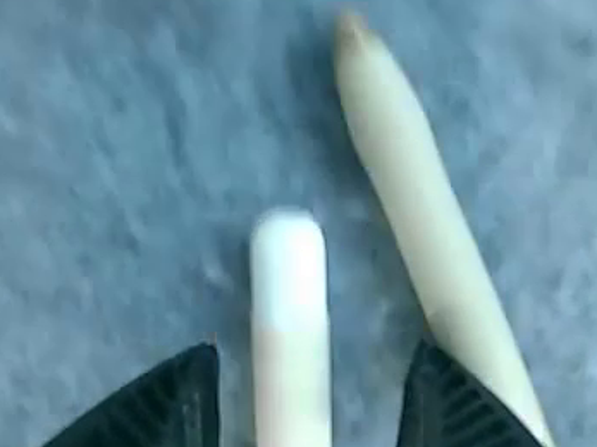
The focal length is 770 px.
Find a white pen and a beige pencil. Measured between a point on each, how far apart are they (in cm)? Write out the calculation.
White pen: at (291, 327), depth ≈ 11.6 cm
Beige pencil: at (430, 224), depth ≈ 11.5 cm
Gap across the image ≈ 2.6 cm
Depth gap = 11.6 - 11.5 = 0.1 cm
Straight-line distance = sqrt(gap across the image^2 + depth gap^2) = sqrt(2.6^2 + 0.1^2) = 2.6 cm
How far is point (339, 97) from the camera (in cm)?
11.5
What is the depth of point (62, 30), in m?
0.113
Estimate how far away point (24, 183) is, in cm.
11.9
